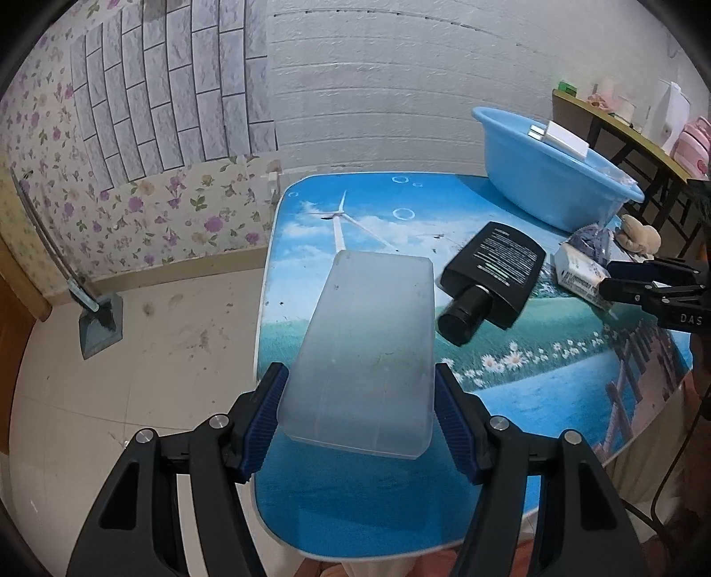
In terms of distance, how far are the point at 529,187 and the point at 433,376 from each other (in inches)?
9.74

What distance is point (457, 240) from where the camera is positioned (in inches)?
8.82

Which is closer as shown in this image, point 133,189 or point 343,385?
point 343,385

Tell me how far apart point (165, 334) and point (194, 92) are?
0.76 m

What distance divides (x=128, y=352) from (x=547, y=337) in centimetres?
111.3

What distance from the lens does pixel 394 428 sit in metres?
0.09

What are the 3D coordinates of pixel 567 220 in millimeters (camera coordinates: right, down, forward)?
(230, -83, 225)

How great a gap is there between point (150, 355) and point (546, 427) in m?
1.01

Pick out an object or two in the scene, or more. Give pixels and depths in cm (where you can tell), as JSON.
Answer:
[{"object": "printed table", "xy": [356, 213], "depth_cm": 24.8}, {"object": "frosted clear plastic box", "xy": [369, 351]}]

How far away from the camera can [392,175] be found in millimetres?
310

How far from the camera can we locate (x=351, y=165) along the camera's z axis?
731 mm

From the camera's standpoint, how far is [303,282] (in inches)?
7.45

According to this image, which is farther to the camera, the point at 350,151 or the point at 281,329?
the point at 350,151

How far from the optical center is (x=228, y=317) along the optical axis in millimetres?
815

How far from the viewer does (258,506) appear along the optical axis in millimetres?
95

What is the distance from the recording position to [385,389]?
0.10 meters

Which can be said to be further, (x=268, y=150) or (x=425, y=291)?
(x=268, y=150)

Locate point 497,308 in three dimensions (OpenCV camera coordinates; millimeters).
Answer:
(87, 8, 154)
